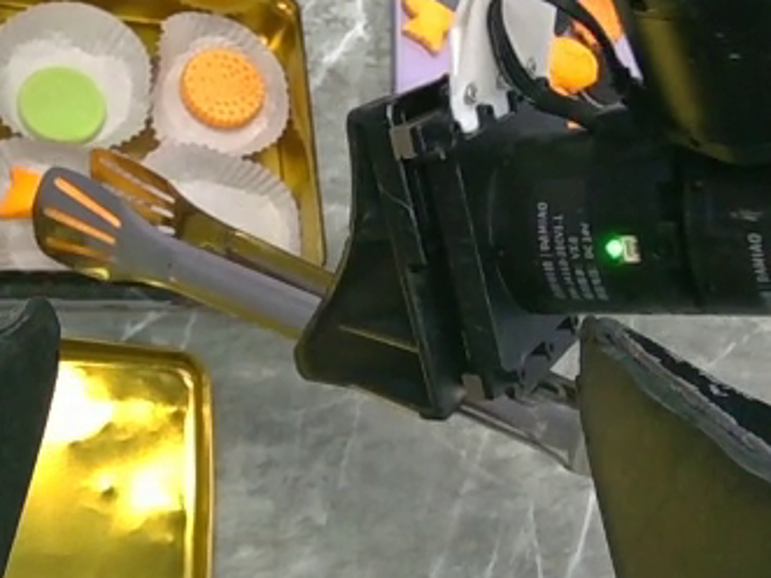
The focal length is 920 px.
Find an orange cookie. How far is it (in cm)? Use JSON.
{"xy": [222, 87], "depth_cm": 51.6}
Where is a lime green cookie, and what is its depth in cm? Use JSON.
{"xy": [61, 106], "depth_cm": 47.2}
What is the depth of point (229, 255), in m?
0.363
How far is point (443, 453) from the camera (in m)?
0.510
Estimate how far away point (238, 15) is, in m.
0.515
